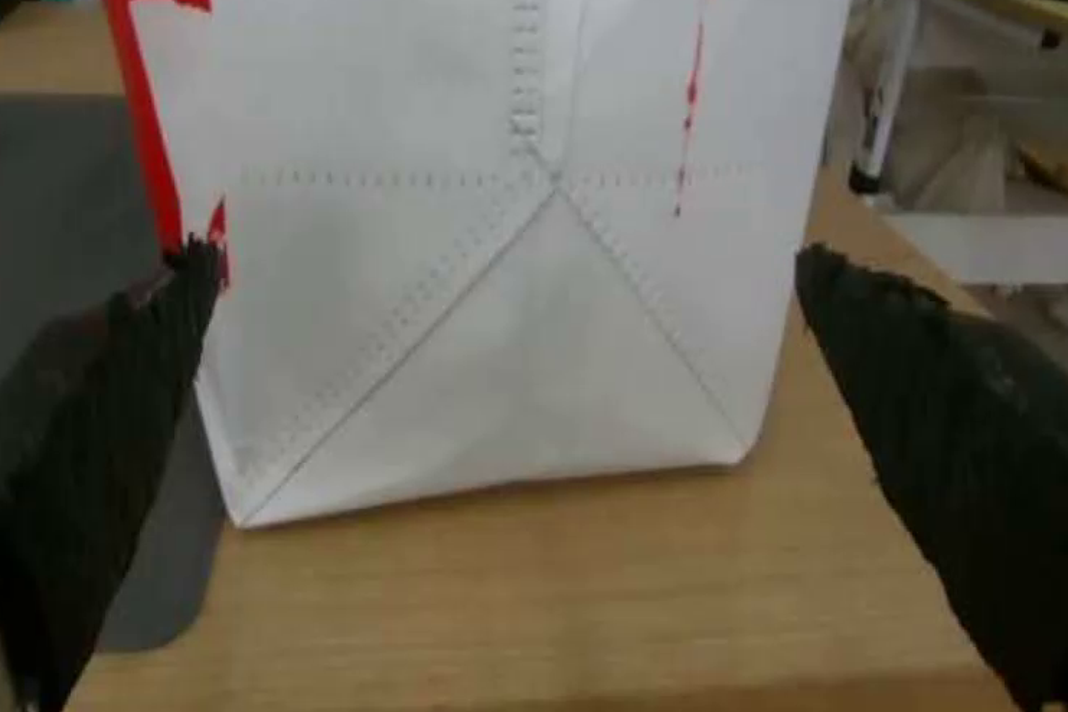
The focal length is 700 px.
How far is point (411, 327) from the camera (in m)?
0.223
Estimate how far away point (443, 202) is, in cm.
21.1
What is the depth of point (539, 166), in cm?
21.1
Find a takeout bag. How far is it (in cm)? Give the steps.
Location: (480, 182)
Opposite edges: (163, 138), (822, 138)
Apparent size = 822 - 163 = 659 px
Real size ≈ 21.1 cm
Distance = focal length * real size / apparent size = 700 * 21.1 / 659 = 22.4 cm
